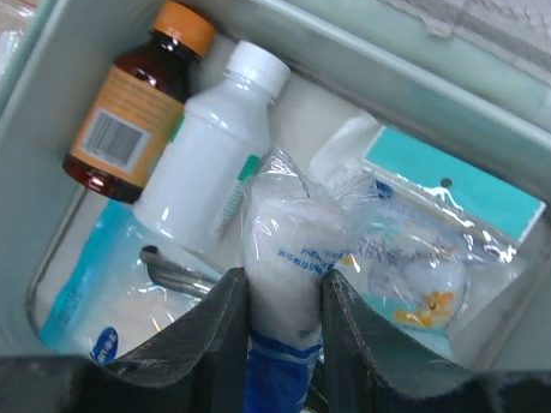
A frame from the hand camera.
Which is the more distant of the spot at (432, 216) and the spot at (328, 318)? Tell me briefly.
Looks like the spot at (432, 216).

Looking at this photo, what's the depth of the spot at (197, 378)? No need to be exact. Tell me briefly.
About 6 centimetres.

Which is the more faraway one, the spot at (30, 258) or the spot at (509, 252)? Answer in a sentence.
It would be the spot at (30, 258).

